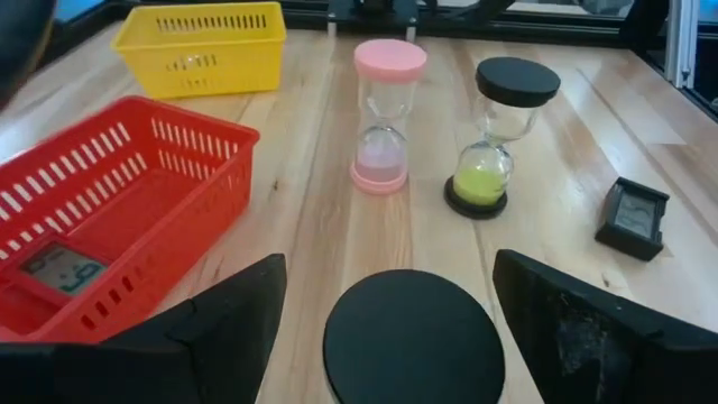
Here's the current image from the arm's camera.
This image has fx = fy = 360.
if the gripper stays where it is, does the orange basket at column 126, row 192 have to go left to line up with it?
No.
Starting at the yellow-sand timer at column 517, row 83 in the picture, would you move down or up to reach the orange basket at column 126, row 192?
down
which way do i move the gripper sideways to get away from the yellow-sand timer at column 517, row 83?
left
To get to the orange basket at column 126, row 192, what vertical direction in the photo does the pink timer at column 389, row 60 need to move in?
down
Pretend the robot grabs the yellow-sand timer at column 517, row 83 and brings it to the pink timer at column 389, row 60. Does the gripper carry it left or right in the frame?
left
